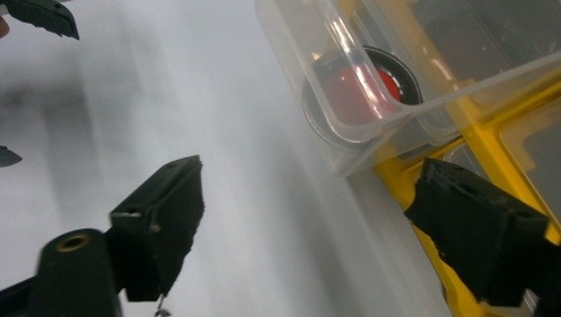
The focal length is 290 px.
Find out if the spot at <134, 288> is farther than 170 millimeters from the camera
No
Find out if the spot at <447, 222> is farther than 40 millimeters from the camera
Yes
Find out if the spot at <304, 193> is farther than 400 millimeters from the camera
No
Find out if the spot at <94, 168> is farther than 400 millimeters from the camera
No
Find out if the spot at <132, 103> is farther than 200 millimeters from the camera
Yes
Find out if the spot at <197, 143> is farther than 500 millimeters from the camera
No
